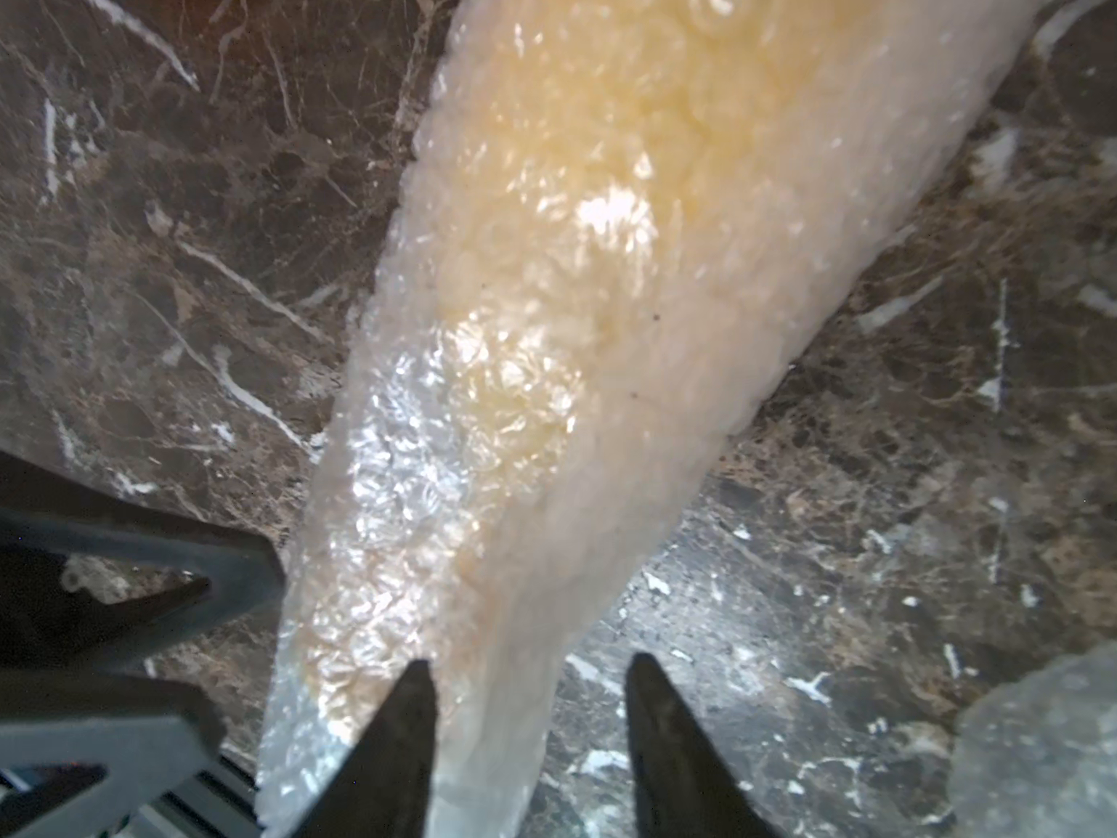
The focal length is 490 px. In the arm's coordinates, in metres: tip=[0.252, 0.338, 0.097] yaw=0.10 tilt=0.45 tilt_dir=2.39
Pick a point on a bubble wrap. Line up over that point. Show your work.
Bubble wrap: at (680, 143)
Spot straight below the gripper: (605, 524)
Error right in the picture ≈ 0.023 m
Error up in the picture ≈ 0.091 m
Picture right, in the arm's axes = (cos(yaw), sin(yaw)) = (cos(0.10), sin(0.10)) = (0.995, 0.100)
Picture up, in the arm's axes = (-sin(yaw), cos(yaw)) = (-0.100, 0.995)
Move = error right × picture right + error up × picture up = 0.023 × (0.995, 0.100) + 0.091 × (-0.100, 0.995) = (0.014, 0.093) m
New position = tip + move = (0.252, 0.338) + (0.014, 0.093) = (0.266, 0.431) m
Distance to move = √(0.014² + 0.093²) = 0.094 m
Lined up before the move (within 0.02 m)? 0.094 ≥ 0.02, so no
